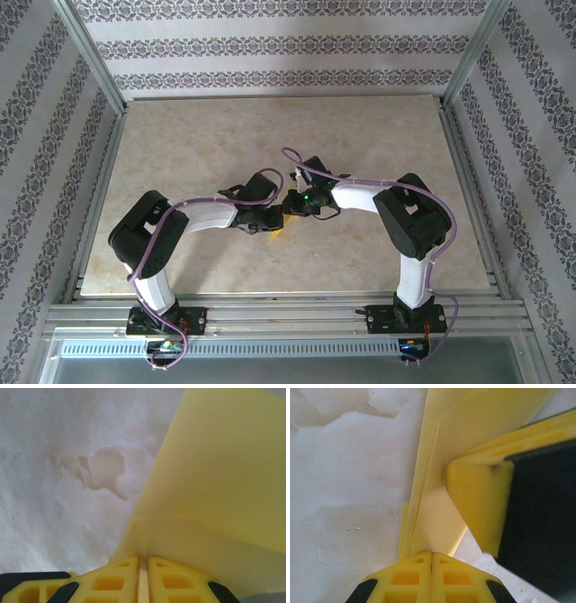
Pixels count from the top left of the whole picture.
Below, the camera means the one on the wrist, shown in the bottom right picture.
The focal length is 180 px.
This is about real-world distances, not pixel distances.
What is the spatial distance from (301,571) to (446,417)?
0.287 feet

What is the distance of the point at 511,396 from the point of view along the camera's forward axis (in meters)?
0.096

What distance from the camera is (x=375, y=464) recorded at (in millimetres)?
72

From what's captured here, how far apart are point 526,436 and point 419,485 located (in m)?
0.047

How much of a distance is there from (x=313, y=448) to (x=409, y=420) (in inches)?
1.51

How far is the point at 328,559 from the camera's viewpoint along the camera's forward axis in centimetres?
7.1

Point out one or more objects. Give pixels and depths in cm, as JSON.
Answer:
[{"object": "yellow paper", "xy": [437, 518], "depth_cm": 9.0}]

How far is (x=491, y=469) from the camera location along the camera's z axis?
0.159 feet

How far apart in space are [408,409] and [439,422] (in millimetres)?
15

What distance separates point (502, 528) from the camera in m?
0.053

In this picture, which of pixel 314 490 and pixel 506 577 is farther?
pixel 506 577

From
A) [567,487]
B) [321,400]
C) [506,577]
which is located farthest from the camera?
[506,577]

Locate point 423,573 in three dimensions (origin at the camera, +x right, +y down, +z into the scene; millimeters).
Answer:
(-2, 30, 68)

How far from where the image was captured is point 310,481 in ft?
0.206

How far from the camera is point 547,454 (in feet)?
0.125

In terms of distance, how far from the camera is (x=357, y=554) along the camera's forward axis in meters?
0.076

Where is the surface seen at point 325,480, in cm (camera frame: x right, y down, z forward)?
(-3.9, -0.6, 6.5)
